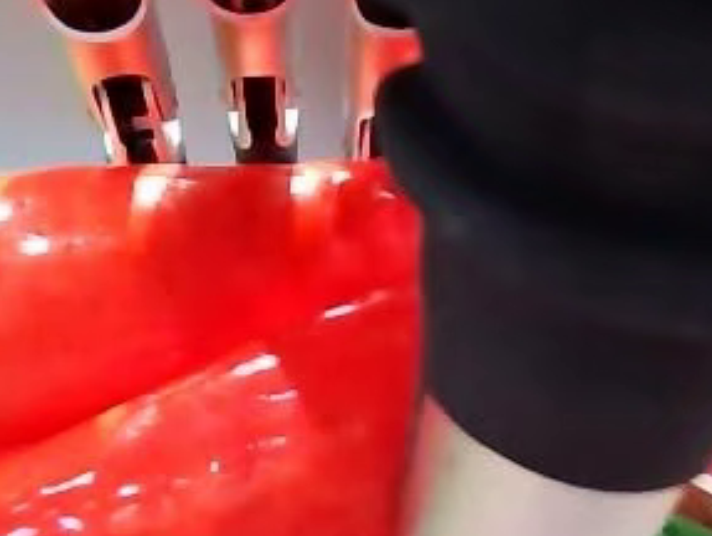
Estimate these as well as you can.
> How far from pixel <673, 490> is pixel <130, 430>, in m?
0.059 m
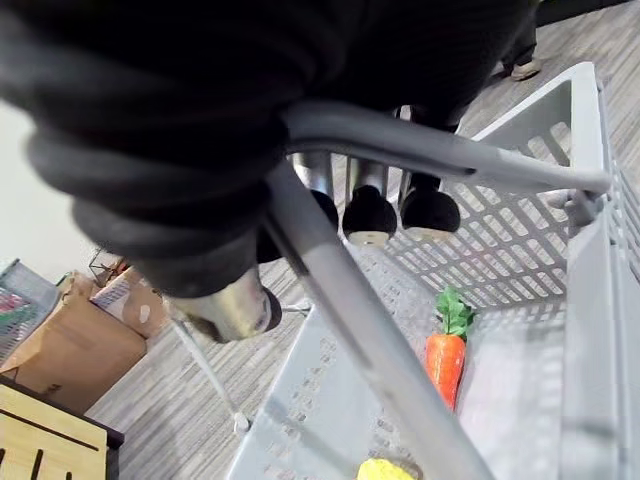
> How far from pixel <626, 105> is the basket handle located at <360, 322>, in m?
1.239 m
